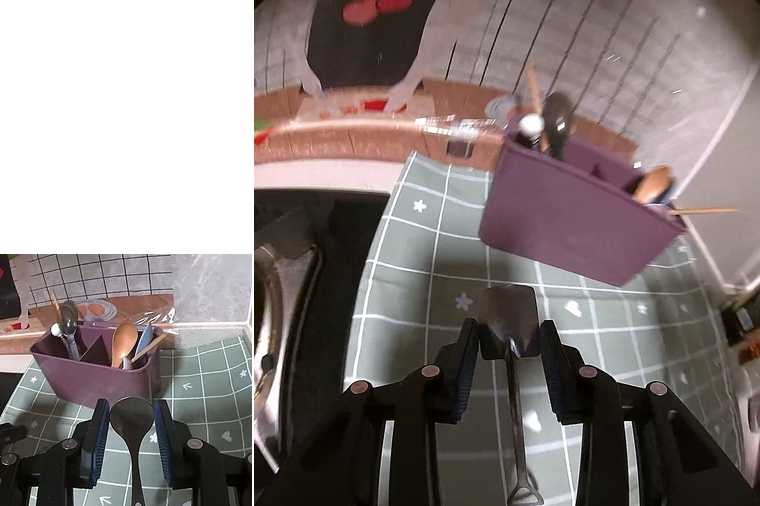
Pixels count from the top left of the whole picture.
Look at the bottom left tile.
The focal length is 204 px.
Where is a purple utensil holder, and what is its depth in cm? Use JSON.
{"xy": [97, 383], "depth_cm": 26.2}
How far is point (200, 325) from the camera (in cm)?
36.7
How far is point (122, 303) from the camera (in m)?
0.370
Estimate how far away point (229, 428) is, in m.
0.245
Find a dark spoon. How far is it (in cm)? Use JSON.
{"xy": [132, 419], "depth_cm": 11.7}
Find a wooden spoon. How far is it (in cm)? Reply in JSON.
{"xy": [123, 339], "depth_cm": 26.1}
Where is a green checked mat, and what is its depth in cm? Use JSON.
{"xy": [213, 402], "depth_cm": 28.8}
